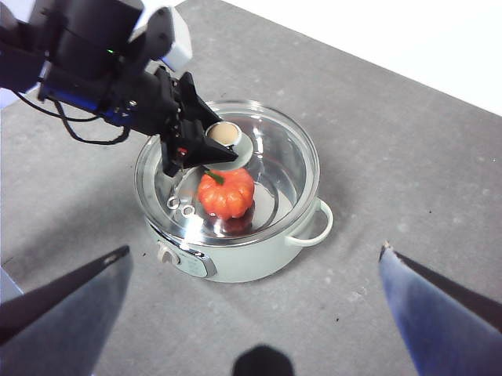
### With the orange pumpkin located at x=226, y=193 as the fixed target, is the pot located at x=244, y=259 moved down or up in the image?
up

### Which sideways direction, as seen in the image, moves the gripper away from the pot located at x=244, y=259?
right

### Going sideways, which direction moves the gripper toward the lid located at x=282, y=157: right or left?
right

